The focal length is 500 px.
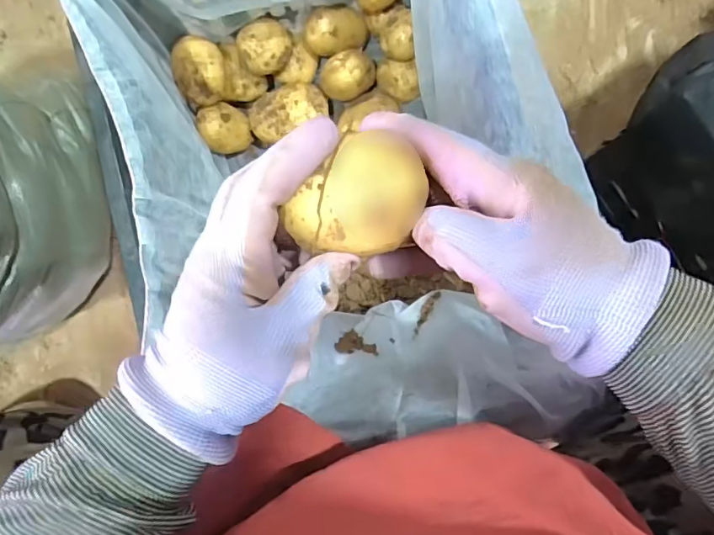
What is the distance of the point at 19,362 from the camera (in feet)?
2.292

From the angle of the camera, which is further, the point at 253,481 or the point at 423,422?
the point at 423,422

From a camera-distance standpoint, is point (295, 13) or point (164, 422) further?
point (295, 13)

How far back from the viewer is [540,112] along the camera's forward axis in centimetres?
38.4

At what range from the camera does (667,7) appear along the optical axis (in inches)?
25.04

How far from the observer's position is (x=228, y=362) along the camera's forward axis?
0.220m

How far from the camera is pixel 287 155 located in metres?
0.217

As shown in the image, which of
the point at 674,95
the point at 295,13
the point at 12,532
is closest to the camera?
the point at 12,532

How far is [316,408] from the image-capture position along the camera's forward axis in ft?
1.497

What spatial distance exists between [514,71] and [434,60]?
10.0 cm

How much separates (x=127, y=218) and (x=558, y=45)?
0.568 meters

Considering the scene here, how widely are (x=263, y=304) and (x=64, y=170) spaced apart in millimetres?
416

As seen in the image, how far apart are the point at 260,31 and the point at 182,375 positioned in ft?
1.592

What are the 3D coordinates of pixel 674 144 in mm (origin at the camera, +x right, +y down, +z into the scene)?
(262, -102, 412)

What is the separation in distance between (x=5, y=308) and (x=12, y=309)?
0.018m

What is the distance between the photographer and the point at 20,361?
0.698 meters

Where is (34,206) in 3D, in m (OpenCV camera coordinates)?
(-0.306, -0.058, 0.475)

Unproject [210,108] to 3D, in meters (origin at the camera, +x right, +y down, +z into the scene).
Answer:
(-0.176, -0.192, 0.601)

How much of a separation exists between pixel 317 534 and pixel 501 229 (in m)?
0.193

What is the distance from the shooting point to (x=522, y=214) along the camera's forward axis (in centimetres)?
20.9

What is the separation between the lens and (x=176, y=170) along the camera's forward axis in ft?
1.485

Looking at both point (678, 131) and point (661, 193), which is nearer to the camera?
point (678, 131)

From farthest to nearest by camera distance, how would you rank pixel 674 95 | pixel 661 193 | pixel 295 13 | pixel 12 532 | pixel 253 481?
pixel 295 13
pixel 661 193
pixel 674 95
pixel 253 481
pixel 12 532
